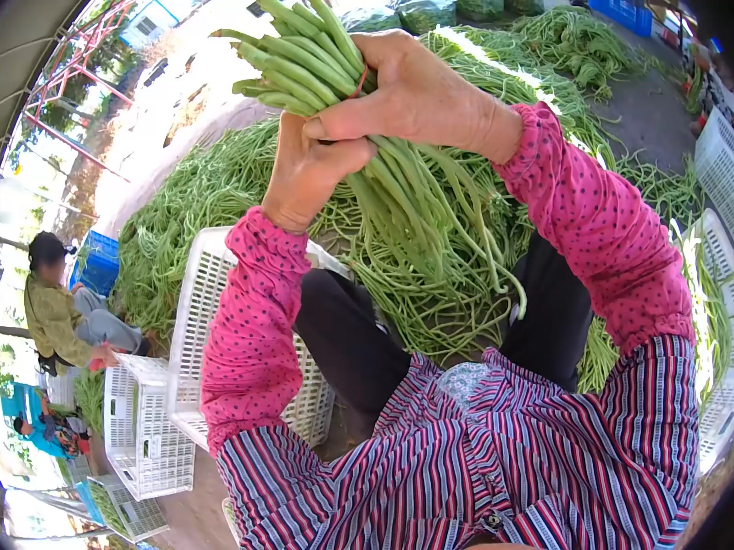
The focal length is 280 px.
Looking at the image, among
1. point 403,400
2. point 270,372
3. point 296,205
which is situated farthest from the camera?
point 403,400

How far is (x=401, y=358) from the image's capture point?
1.542ft

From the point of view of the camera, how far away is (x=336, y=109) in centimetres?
13.5

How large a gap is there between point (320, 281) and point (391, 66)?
32.3 centimetres

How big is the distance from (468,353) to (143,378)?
3.541ft

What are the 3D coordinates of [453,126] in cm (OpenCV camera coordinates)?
(4.9, -8.1, 13.5)

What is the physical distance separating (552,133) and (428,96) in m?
0.076

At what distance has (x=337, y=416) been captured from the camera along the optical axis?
2.547 ft

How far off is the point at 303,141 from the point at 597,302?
0.980ft

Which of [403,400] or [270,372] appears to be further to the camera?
[403,400]

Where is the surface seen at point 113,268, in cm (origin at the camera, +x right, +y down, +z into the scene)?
(-173.6, -4.8, 135.1)

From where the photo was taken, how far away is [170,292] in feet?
3.423

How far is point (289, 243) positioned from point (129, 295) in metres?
1.678

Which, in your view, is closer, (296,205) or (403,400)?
(296,205)

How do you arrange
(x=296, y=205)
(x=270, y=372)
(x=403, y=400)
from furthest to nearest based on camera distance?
(x=403, y=400) → (x=270, y=372) → (x=296, y=205)

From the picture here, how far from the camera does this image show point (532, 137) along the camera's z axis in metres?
0.127

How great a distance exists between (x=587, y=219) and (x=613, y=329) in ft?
0.337

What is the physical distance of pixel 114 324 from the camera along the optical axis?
0.853m

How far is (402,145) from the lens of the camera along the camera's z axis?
187 millimetres

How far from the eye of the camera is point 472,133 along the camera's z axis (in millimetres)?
138

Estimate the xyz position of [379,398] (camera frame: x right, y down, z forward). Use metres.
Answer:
(0.023, 0.201, 0.427)

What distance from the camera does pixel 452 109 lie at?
0.127 m
